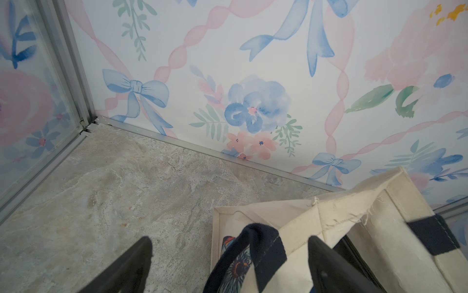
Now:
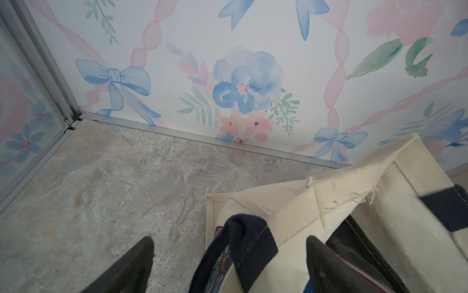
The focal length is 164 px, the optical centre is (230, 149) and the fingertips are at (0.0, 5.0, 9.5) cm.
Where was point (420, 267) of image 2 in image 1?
[407, 287]
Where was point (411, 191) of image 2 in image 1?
[399, 217]
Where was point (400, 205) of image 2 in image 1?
[390, 229]
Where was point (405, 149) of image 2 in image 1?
[394, 180]
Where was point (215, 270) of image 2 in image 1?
[228, 274]
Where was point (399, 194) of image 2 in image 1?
[389, 218]
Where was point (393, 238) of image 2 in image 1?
[383, 259]
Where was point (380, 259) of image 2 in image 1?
[372, 278]
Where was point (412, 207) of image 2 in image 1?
[400, 231]
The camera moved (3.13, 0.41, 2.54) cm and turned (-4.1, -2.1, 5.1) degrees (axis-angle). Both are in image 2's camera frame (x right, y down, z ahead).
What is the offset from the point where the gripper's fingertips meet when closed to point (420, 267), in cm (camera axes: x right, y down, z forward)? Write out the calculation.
Match in image 1: (407, 287)
Lens distortion: small, but non-square pixels can throw off triangulation
Depth by eye ≈ 17.9 cm
Right of the camera ≈ 20.8 cm
Down from the camera ≈ 12.1 cm
From the fingertips = (right, down, depth) - fingertips = (20.8, 12.1, 17.9) - (0.0, 5.0, 9.5) = (20.8, 7.1, 8.4) cm
Between the fingers? no
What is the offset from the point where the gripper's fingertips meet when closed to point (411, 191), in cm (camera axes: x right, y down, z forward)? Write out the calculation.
Match in image 1: (399, 217)
Lens distortion: small
Without the rotation = (399, 217) rotated by (4.1, 2.1, -5.1) degrees = (413, 190)
Disparity in x = 413 - 411 = 2 px, too small to triangulate
Depth by eye ≈ 17.9 cm
Right of the camera ≈ 19.9 cm
Down from the camera ≈ 4.3 cm
From the fingertips = (right, down, depth) - fingertips = (19.9, 4.3, 17.9) - (0.0, 5.0, 9.5) = (19.9, -0.7, 8.4) cm
Between the fingers? no
